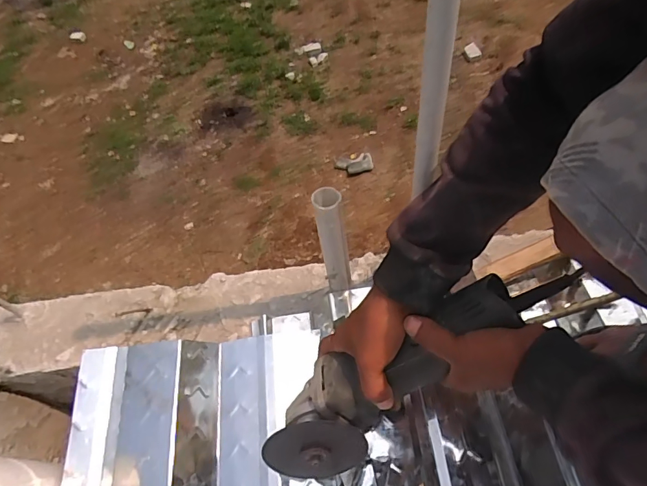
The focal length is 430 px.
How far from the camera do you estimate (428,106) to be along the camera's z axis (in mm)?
356

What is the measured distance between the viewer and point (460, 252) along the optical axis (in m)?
0.375

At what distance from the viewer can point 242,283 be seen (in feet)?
2.194

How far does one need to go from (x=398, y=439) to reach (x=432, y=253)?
0.227 m

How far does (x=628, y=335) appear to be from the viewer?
1.566 ft

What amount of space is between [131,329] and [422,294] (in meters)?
0.453

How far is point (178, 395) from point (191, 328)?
0.441 ft

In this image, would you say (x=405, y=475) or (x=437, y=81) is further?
(x=405, y=475)

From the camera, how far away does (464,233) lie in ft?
1.207

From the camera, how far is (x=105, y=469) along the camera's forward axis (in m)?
0.485

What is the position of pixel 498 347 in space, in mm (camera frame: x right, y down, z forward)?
(147, 87, 351)

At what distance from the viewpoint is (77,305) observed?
2.221 feet

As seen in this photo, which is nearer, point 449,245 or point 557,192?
point 557,192

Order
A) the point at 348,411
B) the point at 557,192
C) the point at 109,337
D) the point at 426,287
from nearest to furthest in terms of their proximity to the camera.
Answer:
1. the point at 557,192
2. the point at 426,287
3. the point at 348,411
4. the point at 109,337

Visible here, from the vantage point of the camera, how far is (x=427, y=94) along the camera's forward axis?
347 mm

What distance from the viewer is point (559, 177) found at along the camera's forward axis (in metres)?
0.222

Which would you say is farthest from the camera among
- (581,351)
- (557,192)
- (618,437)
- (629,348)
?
(629,348)

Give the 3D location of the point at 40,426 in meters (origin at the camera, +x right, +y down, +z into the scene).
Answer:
(-0.435, 0.283, 0.716)

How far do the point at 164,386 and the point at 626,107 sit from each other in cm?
51.7

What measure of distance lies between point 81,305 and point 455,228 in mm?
573

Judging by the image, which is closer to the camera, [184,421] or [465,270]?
[465,270]

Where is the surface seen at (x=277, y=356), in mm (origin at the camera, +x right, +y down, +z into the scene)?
(-57, 146, 568)

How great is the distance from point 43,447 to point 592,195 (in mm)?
839
